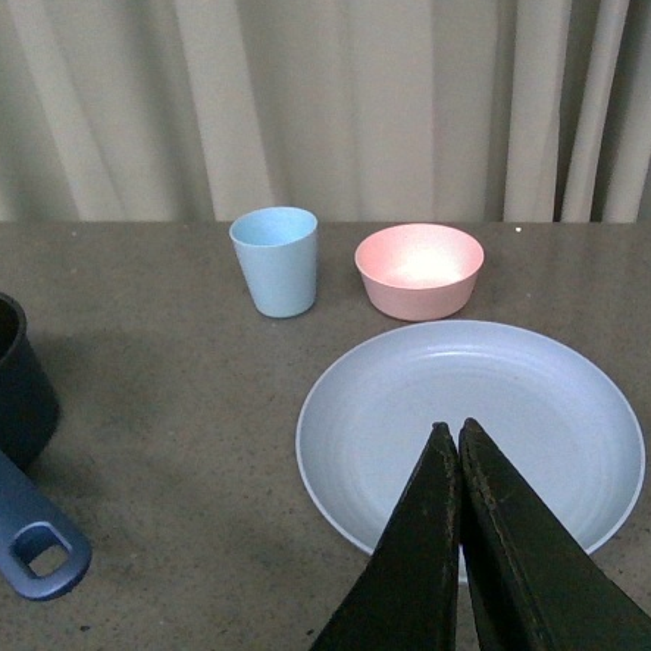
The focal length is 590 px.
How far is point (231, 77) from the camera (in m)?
0.616
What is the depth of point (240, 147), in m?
0.661
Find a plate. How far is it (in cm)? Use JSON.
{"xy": [548, 407], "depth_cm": 43.4}
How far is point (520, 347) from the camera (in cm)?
47.1
